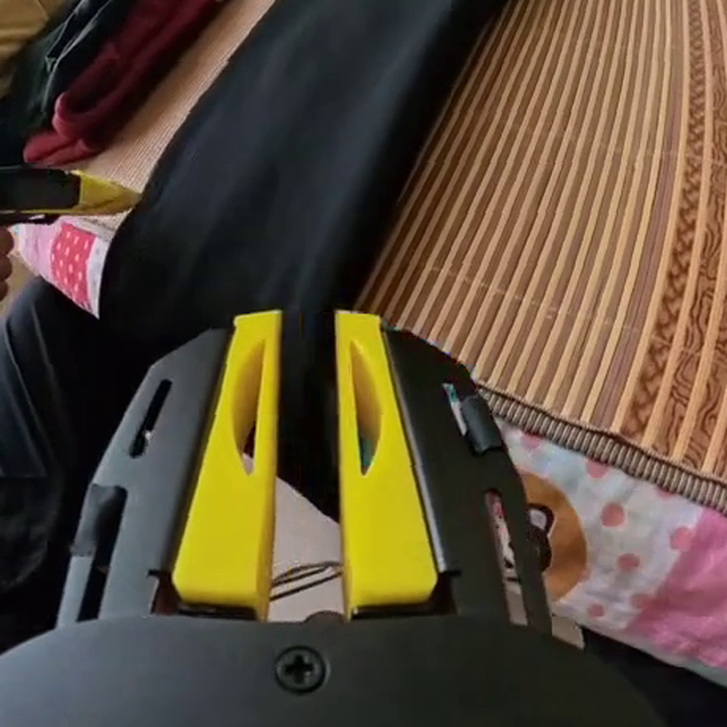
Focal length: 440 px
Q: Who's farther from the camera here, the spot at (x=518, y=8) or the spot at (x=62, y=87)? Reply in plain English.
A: Comparing the spot at (x=518, y=8) with the spot at (x=62, y=87), the object at greater depth is the spot at (x=62, y=87).
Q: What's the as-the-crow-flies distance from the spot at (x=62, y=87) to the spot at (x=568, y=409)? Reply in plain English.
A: A straight line from the spot at (x=62, y=87) to the spot at (x=568, y=409) would be 0.569 m long.
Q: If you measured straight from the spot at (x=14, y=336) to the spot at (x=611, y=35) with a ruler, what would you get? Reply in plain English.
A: The actual distance between the spot at (x=14, y=336) and the spot at (x=611, y=35) is close to 0.627 m.
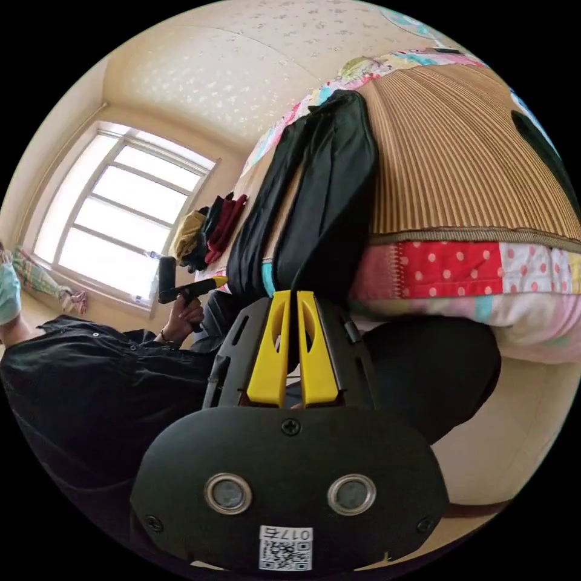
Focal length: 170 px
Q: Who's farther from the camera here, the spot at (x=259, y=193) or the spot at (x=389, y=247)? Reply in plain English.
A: Comparing the spot at (x=259, y=193) with the spot at (x=389, y=247), the object at greater depth is the spot at (x=259, y=193).
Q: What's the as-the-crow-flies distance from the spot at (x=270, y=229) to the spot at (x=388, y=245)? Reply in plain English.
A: A straight line from the spot at (x=270, y=229) to the spot at (x=388, y=245) would be 0.320 m long.
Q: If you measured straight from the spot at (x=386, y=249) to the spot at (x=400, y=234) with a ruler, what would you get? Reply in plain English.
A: The actual distance between the spot at (x=386, y=249) and the spot at (x=400, y=234) is close to 0.026 m.
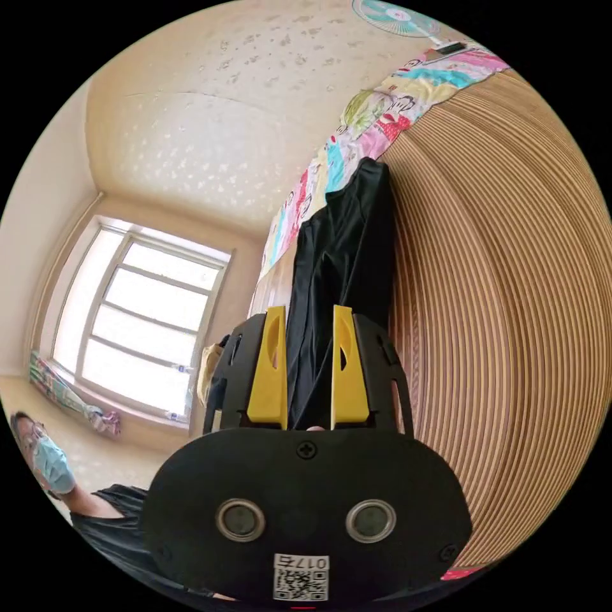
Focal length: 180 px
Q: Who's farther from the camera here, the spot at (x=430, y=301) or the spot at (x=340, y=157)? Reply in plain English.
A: Comparing the spot at (x=430, y=301) with the spot at (x=340, y=157), the object at greater depth is the spot at (x=340, y=157).
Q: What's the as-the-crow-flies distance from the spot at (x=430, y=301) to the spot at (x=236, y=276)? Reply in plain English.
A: A straight line from the spot at (x=430, y=301) to the spot at (x=236, y=276) would be 1.951 m long.
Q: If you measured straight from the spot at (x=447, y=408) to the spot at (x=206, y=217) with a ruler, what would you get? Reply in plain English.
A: The actual distance between the spot at (x=447, y=408) and the spot at (x=206, y=217) is close to 2.423 m.
